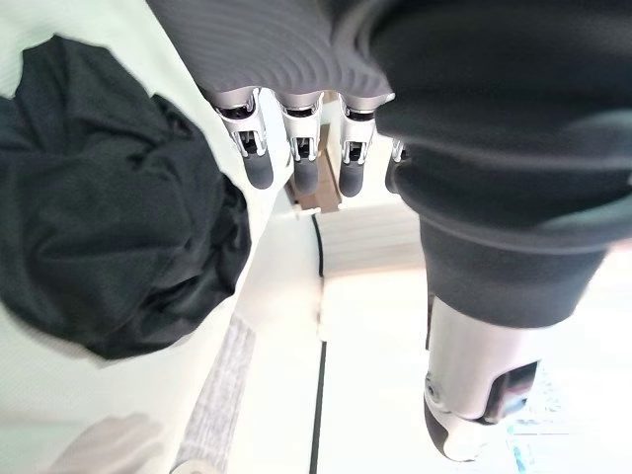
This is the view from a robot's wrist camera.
Find out if the point at <236, 271> is farther than 73 centimetres from the camera
Yes or no?
no
How far from the point at <47, 234> is the point at <31, 35>, in cm?
17.9
The point at <154, 77> to the point at <351, 193>, how far, in cm?
35.7
Along the viewing direction, how far away is the point at <47, 234>, in cm?
24.9
What's the depth of the point at <31, 35> in this frame, in cm?
26.4
what depth is the point at <336, 334> at
I need it in cm.
255.2
